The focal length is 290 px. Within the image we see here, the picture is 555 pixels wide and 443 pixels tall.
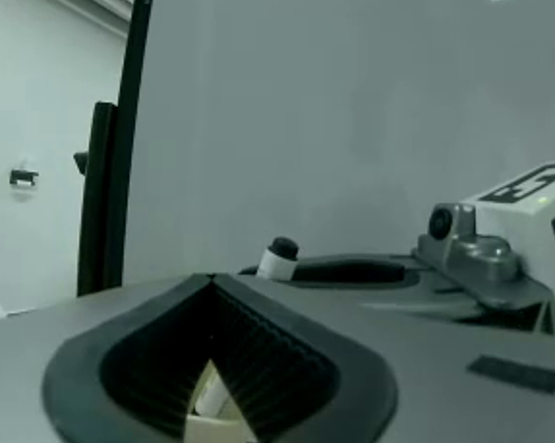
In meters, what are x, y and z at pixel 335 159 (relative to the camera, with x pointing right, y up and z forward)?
(0.050, 0.051, 0.248)

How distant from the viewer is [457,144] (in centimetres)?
25.8

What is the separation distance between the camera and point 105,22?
188.4 centimetres

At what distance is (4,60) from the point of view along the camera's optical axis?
1239 mm

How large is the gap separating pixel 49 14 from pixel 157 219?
2.56 metres

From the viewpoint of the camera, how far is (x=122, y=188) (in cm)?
23.1

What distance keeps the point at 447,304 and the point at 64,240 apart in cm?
264.3

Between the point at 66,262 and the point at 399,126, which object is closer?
the point at 399,126

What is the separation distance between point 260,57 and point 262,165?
0.10m

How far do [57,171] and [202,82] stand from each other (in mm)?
2338

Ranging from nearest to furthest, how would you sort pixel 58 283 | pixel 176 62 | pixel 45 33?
pixel 176 62
pixel 45 33
pixel 58 283

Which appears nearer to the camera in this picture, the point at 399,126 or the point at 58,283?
the point at 399,126

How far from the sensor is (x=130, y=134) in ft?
0.74

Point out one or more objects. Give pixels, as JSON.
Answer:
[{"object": "beige holder wall", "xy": [217, 424]}]

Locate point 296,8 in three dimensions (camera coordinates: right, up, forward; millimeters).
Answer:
(27, 197, 231)

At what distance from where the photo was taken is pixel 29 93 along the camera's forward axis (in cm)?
149.7

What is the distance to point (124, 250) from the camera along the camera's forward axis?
0.778 feet

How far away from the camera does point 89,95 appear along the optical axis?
6.587ft
